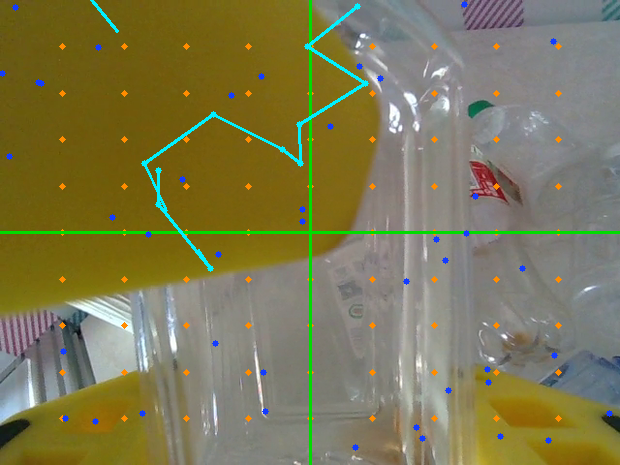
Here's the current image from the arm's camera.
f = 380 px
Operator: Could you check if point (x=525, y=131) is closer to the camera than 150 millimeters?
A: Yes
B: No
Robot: B
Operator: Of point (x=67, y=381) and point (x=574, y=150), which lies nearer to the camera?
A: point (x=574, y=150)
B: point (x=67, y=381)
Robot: A
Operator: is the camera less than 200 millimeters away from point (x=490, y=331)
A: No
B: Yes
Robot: A
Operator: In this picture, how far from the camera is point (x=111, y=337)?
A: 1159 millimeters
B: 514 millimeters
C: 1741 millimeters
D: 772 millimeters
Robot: B
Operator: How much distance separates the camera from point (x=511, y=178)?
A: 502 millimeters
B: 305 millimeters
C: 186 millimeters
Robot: B
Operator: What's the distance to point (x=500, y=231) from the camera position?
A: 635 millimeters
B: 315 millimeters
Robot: B
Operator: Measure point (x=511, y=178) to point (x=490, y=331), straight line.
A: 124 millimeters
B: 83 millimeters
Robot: A
